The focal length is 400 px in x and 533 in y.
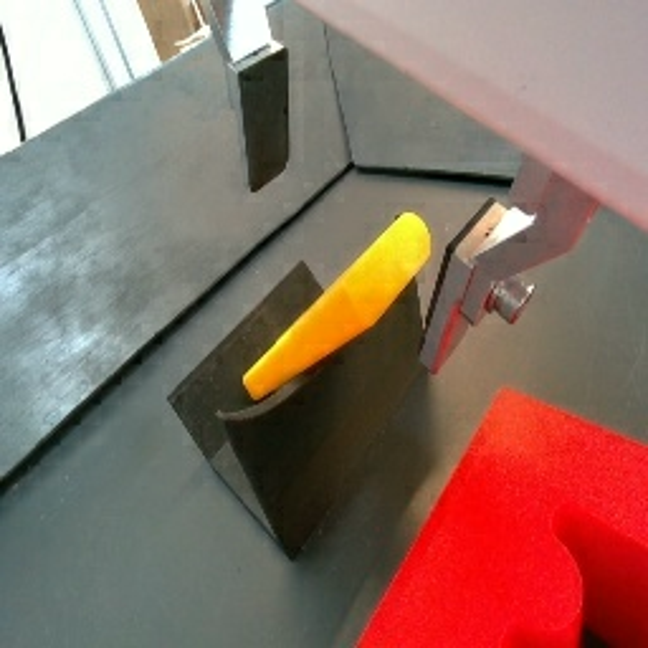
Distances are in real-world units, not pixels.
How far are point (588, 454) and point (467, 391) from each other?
0.316 ft

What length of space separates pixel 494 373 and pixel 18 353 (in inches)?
14.17

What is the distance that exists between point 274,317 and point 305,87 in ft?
1.01

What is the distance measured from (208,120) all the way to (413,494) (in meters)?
0.38

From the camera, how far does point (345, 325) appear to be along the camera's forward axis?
0.435ft

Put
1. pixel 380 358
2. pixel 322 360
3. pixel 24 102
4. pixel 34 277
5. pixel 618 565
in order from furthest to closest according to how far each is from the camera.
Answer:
1. pixel 24 102
2. pixel 34 277
3. pixel 380 358
4. pixel 322 360
5. pixel 618 565

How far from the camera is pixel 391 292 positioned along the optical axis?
130 millimetres

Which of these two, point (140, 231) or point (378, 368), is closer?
point (378, 368)

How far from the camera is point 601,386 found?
0.641ft

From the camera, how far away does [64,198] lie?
37.0 centimetres

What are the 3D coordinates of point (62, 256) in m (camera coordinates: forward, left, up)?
(0.354, 0.229, 0.047)

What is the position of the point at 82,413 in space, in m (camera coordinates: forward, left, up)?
(0.334, 0.199, -0.055)

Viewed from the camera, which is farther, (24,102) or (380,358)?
(24,102)

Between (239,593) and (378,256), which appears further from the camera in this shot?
(239,593)

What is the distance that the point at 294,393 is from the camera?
17.1 centimetres

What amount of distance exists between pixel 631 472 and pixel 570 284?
152mm

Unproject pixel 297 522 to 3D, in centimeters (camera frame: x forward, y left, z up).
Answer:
(18.8, 0.9, -7.0)

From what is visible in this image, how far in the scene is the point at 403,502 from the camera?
0.628ft

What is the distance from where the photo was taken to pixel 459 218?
33.2cm

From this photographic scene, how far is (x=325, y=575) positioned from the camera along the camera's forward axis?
0.594 ft

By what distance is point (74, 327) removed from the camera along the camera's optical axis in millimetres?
340

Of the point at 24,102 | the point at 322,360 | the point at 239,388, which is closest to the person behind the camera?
the point at 322,360

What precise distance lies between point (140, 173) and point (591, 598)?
0.42 metres
